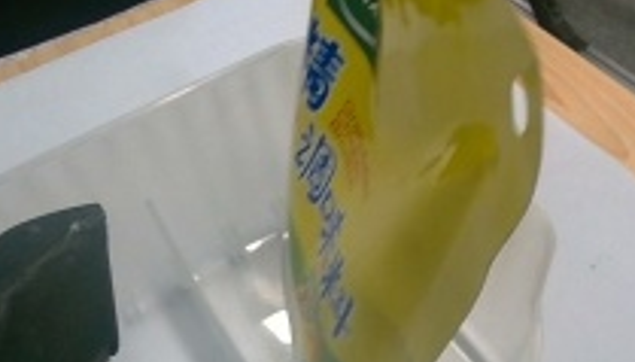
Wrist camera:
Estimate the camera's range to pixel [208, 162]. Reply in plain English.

I'd say 26.5 centimeters.

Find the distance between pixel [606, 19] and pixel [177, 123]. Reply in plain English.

My estimate is 137.3 centimeters.

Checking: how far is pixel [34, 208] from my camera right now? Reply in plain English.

It's roughly 23.6 centimeters from the lens.

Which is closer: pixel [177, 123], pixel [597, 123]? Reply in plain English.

It's pixel [177, 123].

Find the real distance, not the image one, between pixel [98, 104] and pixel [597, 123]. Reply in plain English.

Close to 28.4 centimeters.

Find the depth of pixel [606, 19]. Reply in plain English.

It's roughly 139.4 centimeters from the lens.

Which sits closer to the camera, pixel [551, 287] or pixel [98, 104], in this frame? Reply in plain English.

Pixel [551, 287] is in front.

